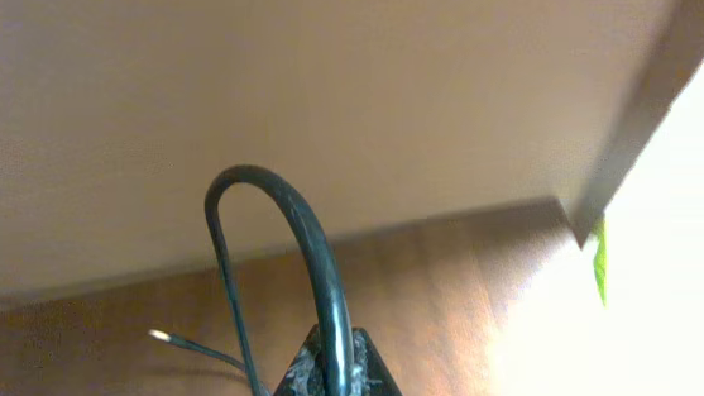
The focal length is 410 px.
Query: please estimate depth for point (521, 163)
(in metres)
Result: 0.372 meters
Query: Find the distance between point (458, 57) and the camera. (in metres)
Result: 0.269 meters
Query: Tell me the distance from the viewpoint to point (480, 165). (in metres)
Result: 0.368 meters
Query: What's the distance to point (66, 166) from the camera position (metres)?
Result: 0.325 meters
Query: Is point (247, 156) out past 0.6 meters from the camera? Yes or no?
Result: no
